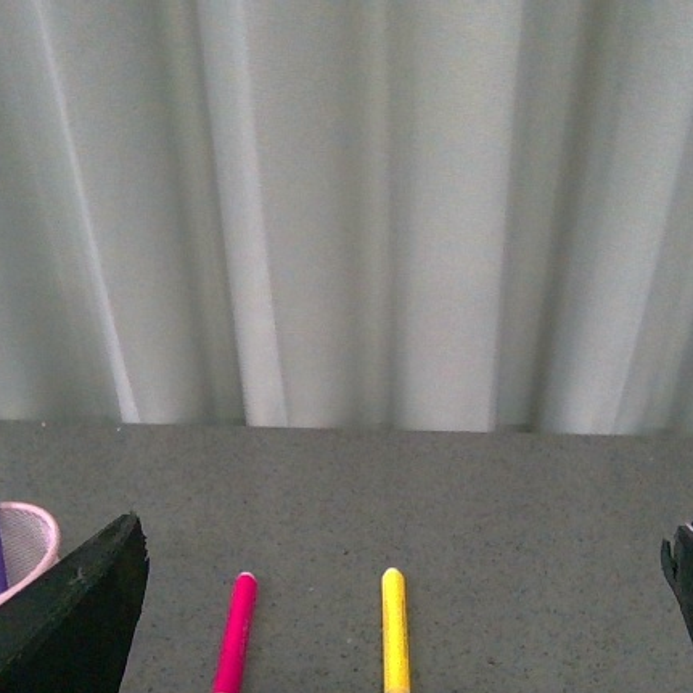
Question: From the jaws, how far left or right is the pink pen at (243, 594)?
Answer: 7.9 cm left.

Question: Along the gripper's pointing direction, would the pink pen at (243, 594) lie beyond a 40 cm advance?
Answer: No.

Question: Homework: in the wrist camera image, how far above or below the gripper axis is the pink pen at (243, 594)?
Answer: 27.0 cm down.

